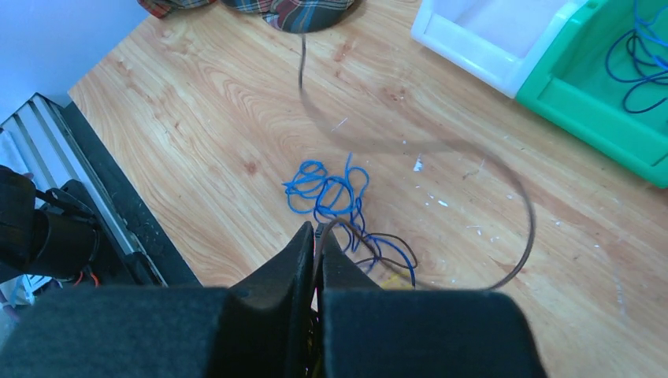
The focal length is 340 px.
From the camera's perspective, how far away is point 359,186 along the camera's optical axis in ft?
1.062

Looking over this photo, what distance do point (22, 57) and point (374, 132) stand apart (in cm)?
52.5

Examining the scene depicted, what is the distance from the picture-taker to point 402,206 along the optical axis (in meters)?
0.305

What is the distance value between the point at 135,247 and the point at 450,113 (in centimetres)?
36.7

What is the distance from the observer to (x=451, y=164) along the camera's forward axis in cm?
30.7

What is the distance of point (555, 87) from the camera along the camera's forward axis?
260mm

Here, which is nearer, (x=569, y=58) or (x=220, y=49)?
(x=569, y=58)

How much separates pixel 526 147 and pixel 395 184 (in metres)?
0.117

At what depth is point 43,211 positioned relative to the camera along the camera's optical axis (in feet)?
1.072

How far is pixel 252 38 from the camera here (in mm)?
437

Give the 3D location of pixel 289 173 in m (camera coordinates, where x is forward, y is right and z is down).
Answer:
(0.350, -0.043, -0.014)

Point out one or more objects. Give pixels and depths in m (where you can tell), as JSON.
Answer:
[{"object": "thin tangled cables", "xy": [331, 189]}, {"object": "pale wooden tabletop", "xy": [197, 101], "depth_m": 0.423}, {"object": "white bin", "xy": [505, 24], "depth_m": 0.342}, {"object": "crumpled plaid shirt", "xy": [315, 10]}]

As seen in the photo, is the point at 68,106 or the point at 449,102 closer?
the point at 449,102

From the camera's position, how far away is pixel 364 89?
1.187ft

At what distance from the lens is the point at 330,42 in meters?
0.399

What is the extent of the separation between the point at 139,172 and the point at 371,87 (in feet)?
0.963

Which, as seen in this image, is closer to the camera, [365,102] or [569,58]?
[569,58]

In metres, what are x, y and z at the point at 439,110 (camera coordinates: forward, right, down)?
(0.329, 0.106, -0.075)
